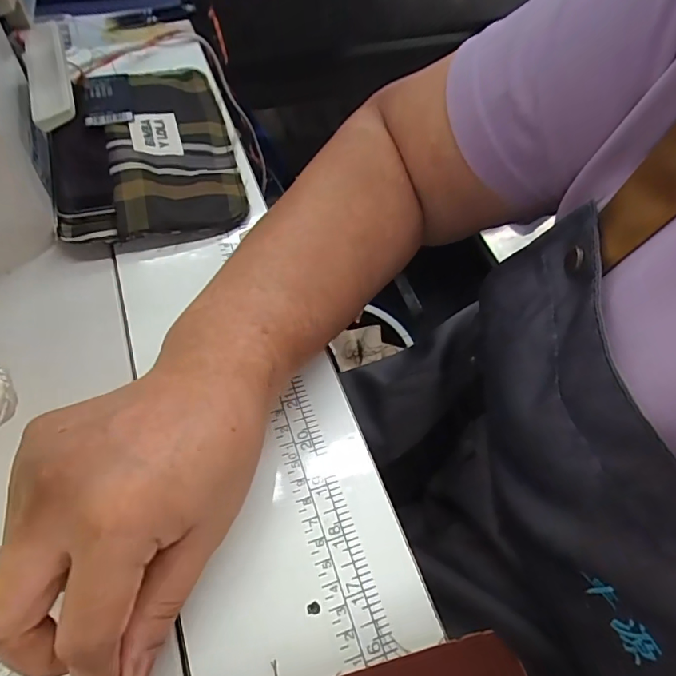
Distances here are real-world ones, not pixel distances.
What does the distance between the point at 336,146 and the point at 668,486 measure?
0.830 feet

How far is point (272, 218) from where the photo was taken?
11.47 inches

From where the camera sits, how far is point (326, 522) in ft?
0.766

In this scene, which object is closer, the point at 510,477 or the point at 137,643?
the point at 137,643

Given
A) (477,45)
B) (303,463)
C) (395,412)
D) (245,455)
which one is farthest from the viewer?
(395,412)

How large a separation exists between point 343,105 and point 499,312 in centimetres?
117.0

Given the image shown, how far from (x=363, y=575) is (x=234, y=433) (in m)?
0.092

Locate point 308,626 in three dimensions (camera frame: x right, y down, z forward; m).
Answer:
(-0.013, 0.125, 0.210)

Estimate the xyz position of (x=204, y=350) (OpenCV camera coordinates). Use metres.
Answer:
(-0.058, 0.005, 0.212)

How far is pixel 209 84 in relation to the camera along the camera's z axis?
422 mm

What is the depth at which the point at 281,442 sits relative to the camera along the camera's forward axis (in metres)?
0.254

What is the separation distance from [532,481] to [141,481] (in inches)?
7.24

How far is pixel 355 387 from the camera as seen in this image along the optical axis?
48.5 cm

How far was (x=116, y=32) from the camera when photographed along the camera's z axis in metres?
0.464

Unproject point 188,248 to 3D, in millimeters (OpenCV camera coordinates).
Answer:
(-100, -59, 322)

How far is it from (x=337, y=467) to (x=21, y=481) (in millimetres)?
137

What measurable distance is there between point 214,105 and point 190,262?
0.164 metres

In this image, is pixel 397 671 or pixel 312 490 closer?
pixel 397 671

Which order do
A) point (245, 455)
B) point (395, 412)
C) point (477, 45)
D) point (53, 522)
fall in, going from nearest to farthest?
point (53, 522)
point (245, 455)
point (477, 45)
point (395, 412)

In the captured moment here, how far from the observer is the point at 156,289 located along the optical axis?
326 mm

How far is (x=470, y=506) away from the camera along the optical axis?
0.348m

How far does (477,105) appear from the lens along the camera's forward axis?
0.265 metres

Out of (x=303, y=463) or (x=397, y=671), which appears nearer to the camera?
(x=397, y=671)
